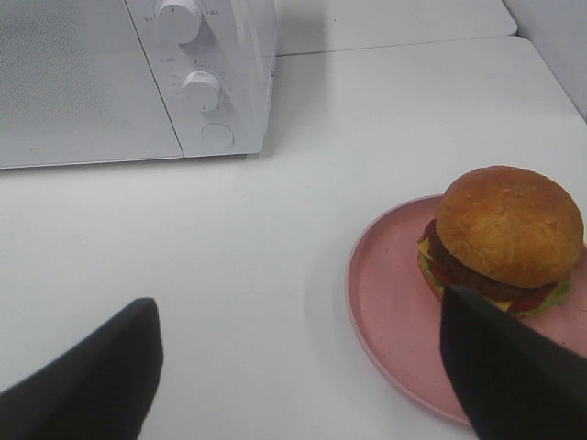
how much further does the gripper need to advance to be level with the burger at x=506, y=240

7.6 inches.

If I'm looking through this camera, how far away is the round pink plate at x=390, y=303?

15.4 inches.

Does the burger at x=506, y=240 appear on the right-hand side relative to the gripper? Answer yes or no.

Yes.

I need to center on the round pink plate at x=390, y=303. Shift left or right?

Right.

